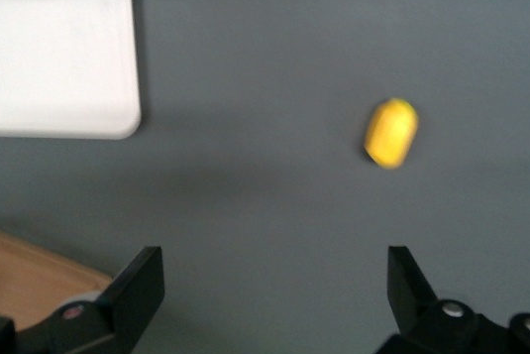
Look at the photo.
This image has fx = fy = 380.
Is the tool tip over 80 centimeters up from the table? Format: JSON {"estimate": false}
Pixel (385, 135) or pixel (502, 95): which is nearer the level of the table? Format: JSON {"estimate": "pixel (502, 95)"}
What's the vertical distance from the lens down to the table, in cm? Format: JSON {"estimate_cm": 46.6}
